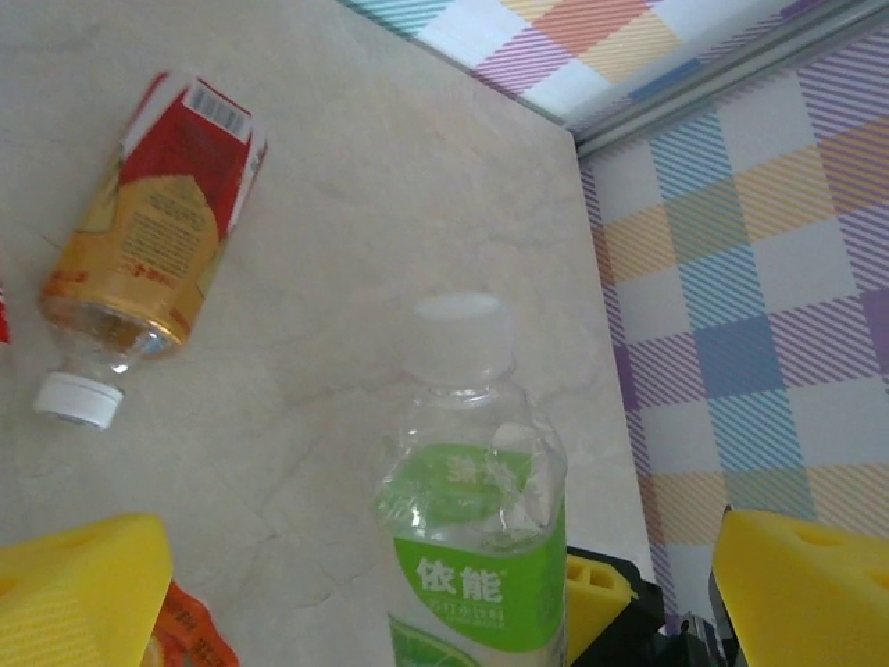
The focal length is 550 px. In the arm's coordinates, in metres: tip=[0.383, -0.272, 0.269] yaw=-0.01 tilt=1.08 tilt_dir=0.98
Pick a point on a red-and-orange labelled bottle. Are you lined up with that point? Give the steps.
Red-and-orange labelled bottle: pixel (146, 236)
Spot straight below the gripper: (60, 546)
Gap right in the image ~ -0.009 m (measured parallel to the ground, though from here the point appears right of the landing spot)
Gap up in the image ~ 0.133 m
Image right, in the arm's axes = (cos(yaw), sin(yaw)) = (cos(-0.01), sin(-0.01)) = (1.000, -0.010)
Image up, in the arm's axes = (-sin(yaw), cos(yaw)) = (0.010, 1.000)
Move = gap right * image right + gap up * image up = -0.009 * (1.000, -0.010) + 0.133 * (0.010, 1.000) = (-0.008, 0.133) m
Goal = tip + move = (0.383, -0.272) + (-0.008, 0.133) = (0.375, -0.139) m
Length of the move = sqrt((-0.008)**2 + 0.133**2) = 0.133 m
Lined up (within 0.02 m)? 0.133 >= 0.02, so no
